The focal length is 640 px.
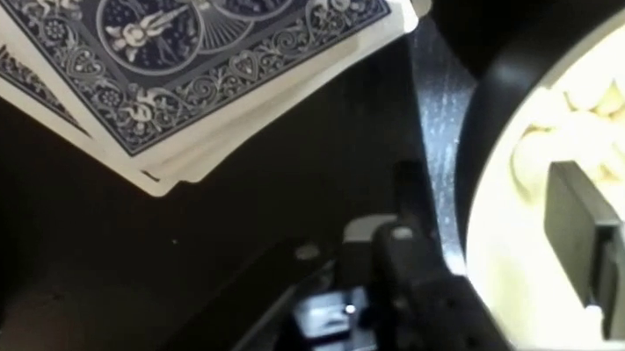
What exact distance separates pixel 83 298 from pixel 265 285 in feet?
0.424

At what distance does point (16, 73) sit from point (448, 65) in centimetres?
11.8

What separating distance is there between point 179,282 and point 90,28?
9.5 cm

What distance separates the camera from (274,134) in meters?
0.193

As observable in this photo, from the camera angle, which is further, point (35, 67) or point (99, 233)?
point (99, 233)

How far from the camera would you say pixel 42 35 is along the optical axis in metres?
0.158

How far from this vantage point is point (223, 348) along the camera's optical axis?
0.097 m

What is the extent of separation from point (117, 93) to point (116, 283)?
0.252 feet

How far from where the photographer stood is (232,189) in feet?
0.665

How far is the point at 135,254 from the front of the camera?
8.40 inches

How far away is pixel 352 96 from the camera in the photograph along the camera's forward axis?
0.188 meters

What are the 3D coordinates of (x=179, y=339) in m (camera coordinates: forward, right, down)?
(0.100, -0.019, 0.024)

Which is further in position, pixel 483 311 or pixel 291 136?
pixel 291 136

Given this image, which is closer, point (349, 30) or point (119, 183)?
point (349, 30)

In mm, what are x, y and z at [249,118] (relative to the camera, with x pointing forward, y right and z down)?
(180, -17, -16)

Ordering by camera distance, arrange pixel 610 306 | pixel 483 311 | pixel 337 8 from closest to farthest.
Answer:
pixel 483 311 < pixel 610 306 < pixel 337 8

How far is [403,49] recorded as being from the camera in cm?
18.1

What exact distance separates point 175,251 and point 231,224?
0.067 ft

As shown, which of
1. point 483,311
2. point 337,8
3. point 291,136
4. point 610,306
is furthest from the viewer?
point 291,136

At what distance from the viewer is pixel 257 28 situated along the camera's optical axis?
0.529 feet

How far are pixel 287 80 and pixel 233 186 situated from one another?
46mm

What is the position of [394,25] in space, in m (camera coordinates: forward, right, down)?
(0.166, 0.021, -0.039)

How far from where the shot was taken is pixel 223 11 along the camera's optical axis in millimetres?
158
